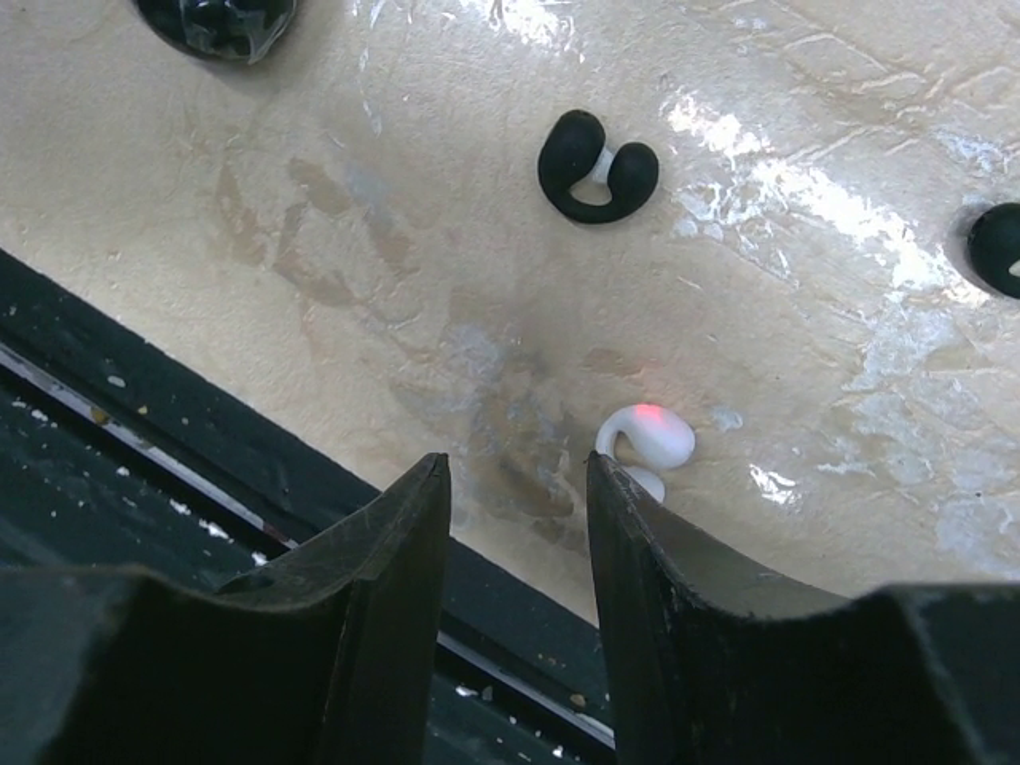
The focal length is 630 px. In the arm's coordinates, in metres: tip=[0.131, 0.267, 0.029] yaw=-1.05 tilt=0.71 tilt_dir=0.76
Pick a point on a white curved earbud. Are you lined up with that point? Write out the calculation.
White curved earbud: at (647, 437)
Where the gripper would land if lowered straight down: (533, 444)
Gap right in the image: about 0.030 m
Gap up in the image: about 0.005 m
Image right, in the arm's axes = (cos(yaw), sin(yaw)) = (cos(-1.05), sin(-1.05)) = (0.498, -0.867)
Image up, in the arm's axes = (-sin(yaw), cos(yaw)) = (0.867, 0.498)
Move = gap right * image right + gap up * image up = 0.030 * (0.498, -0.867) + 0.005 * (0.867, 0.498) = (0.019, -0.024) m
Goal = tip + move = (0.131, 0.267) + (0.019, -0.024) = (0.150, 0.243) m
Length of the move = sqrt(0.019^2 + (-0.024)^2) = 0.031 m
Lined up (within 0.02 m)? 0.031 >= 0.02, so no
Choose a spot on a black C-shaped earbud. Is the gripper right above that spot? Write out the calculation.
Black C-shaped earbud: at (590, 160)
Where the gripper would land if lowered straight down: (533, 444)
Gap right in the image: about 0.015 m
Gap up in the image: about 0.070 m
Image right, in the arm's axes = (cos(yaw), sin(yaw)) = (cos(-1.05), sin(-1.05)) = (0.498, -0.867)
Image up, in the arm's axes = (-sin(yaw), cos(yaw)) = (0.867, 0.498)
Move = gap right * image right + gap up * image up = 0.015 * (0.498, -0.867) + 0.070 * (0.867, 0.498) = (0.068, 0.022) m
Goal = tip + move = (0.131, 0.267) + (0.068, 0.022) = (0.199, 0.289) m
Length of the move = sqrt(0.068^2 + 0.022^2) = 0.071 m
Lined up (within 0.02 m)? 0.071 >= 0.02, so no
